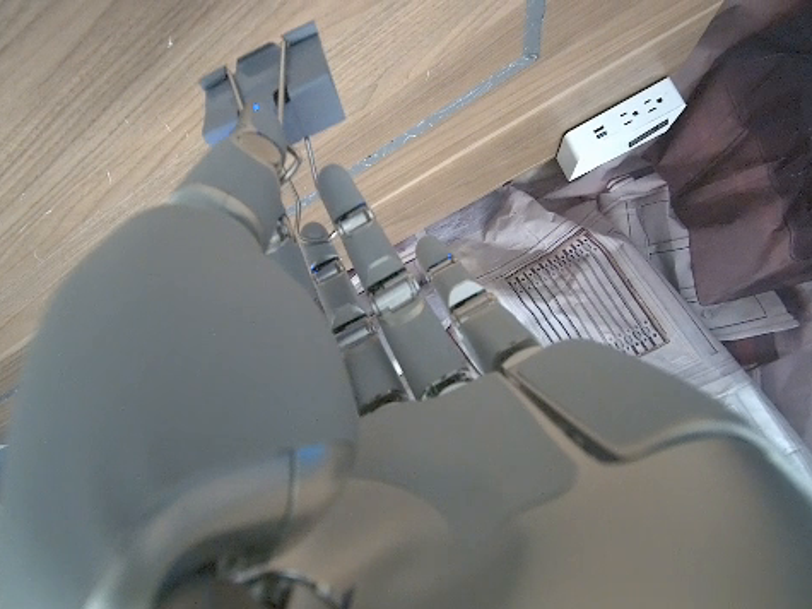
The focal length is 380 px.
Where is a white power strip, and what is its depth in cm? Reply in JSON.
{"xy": [636, 118], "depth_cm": 51.9}
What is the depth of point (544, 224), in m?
0.592
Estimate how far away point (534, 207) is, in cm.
60.4
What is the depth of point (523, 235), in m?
0.612
